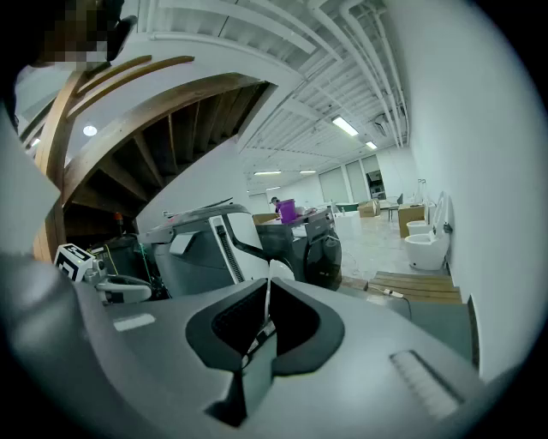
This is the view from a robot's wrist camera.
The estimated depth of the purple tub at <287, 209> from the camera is 102 centimeters.
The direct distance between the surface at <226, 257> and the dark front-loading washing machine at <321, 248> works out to 73 centimeters.
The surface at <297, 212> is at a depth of 119 centimeters.
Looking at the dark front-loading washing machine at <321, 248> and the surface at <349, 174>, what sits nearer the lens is the dark front-loading washing machine at <321, 248>.
